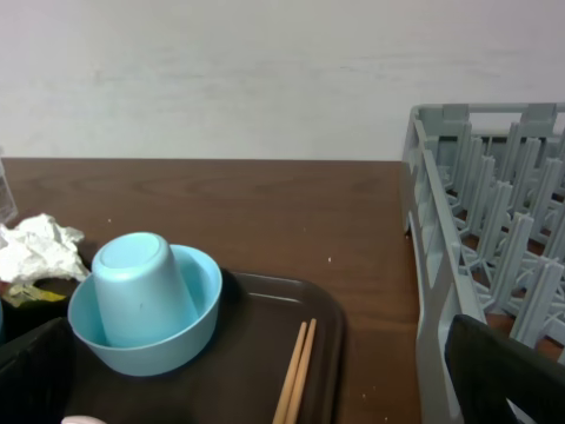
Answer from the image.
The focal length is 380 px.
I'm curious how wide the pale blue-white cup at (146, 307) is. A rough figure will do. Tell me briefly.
The pale blue-white cup at (146, 307) has a width of 2 inches.

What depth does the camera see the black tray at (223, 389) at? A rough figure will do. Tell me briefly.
The camera is separated from the black tray at (223, 389) by 11 inches.

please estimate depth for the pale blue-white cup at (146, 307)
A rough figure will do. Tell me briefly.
In this image, the depth of the pale blue-white cup at (146, 307) is roughly 10 inches.

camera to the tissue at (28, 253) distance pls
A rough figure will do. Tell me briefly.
From the viewpoint of this photo, the tissue at (28, 253) is 15 inches away.

